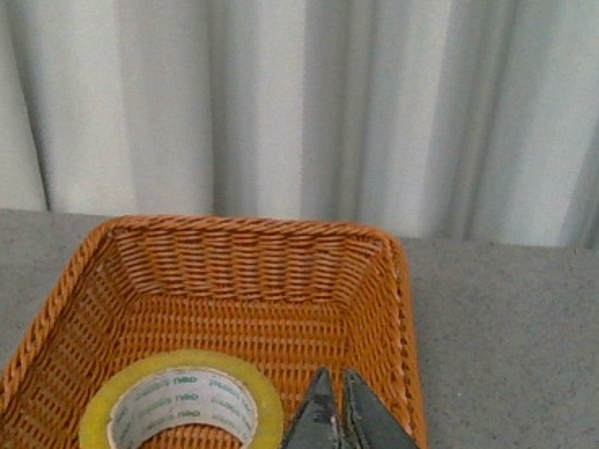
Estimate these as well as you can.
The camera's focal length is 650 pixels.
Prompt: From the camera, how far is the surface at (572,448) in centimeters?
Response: 42.5 centimetres.

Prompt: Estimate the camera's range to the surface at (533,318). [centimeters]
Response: 54.4 centimetres.

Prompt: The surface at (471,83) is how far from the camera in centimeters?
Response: 58.9 centimetres.

